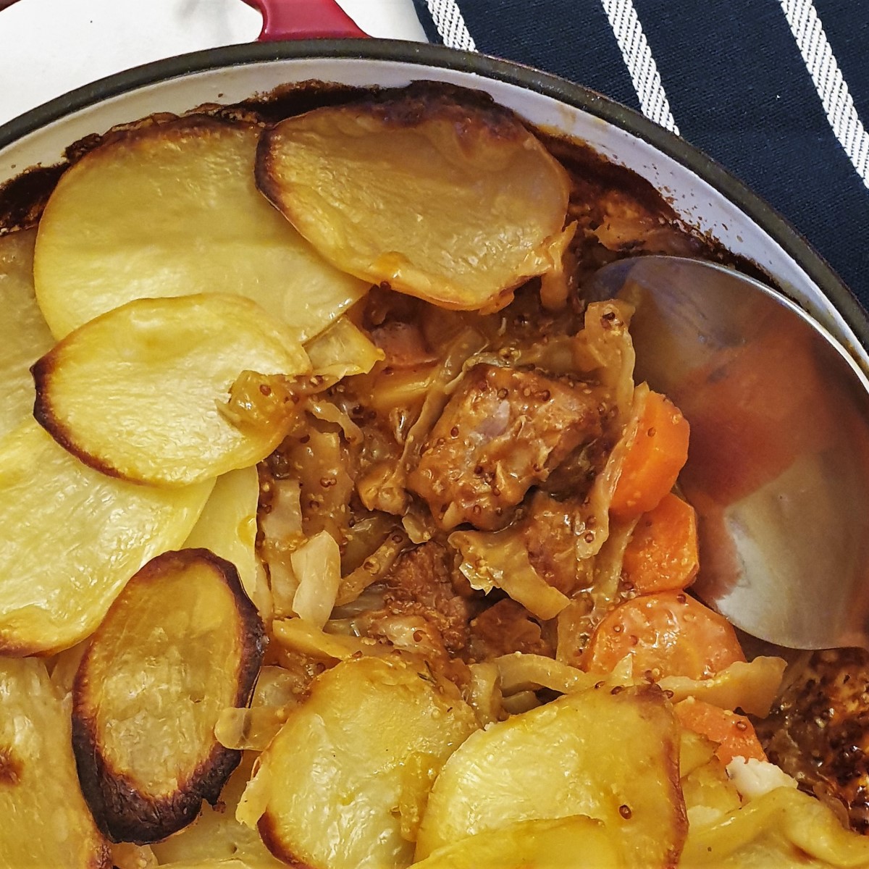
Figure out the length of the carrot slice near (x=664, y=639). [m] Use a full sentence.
The actual length of the carrot slice near (x=664, y=639) is close to 0.033 meters.
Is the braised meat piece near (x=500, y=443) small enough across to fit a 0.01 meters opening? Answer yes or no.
No
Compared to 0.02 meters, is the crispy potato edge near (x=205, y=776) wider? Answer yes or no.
Yes
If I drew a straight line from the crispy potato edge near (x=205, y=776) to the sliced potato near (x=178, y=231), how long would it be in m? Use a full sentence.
Between the crispy potato edge near (x=205, y=776) and the sliced potato near (x=178, y=231), the distance is 0.111 meters.
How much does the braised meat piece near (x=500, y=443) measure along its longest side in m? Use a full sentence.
The maximum extent of the braised meat piece near (x=500, y=443) is roughly 0.042 meters.
